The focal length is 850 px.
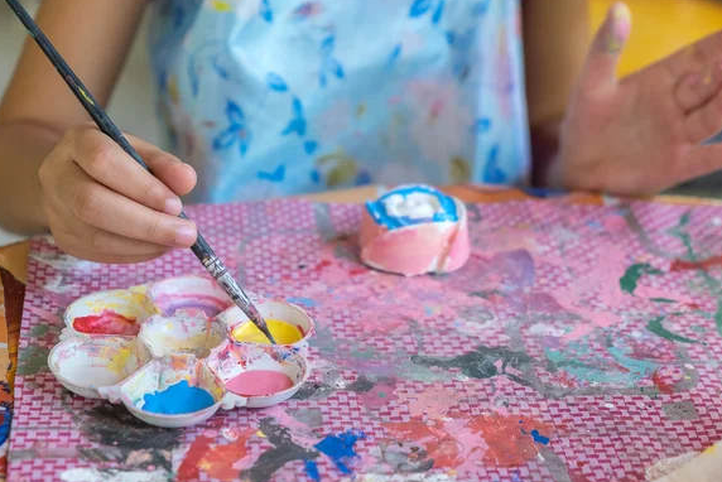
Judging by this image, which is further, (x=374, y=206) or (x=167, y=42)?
(x=167, y=42)

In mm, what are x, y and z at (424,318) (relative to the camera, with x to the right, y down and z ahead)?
(51, 62, 687)

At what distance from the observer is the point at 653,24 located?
67.0 inches

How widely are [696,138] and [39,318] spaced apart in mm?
640

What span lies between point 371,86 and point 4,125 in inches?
15.3

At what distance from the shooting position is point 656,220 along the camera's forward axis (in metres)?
0.87

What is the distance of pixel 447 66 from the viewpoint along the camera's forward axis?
3.19ft

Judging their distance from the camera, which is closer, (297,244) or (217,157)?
(297,244)

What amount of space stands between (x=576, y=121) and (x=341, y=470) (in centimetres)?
54

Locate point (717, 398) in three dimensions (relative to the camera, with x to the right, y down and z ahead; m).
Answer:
(0.26, 0.11, 0.62)

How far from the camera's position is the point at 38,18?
848mm

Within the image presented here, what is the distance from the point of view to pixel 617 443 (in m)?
0.56

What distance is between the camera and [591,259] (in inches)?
31.2

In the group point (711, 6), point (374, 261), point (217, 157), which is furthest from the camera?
point (711, 6)

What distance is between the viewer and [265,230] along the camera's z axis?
2.60 ft

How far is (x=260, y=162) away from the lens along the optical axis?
96 centimetres

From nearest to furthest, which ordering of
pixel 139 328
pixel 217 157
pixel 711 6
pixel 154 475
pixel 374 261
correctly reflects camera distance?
pixel 154 475, pixel 139 328, pixel 374 261, pixel 217 157, pixel 711 6

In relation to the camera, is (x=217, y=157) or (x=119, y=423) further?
(x=217, y=157)

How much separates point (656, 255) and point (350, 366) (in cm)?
35

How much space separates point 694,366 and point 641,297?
0.10m

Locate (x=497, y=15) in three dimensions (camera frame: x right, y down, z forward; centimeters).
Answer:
(15, -25, 96)

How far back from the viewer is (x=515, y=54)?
0.98 metres

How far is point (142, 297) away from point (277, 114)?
0.35 m
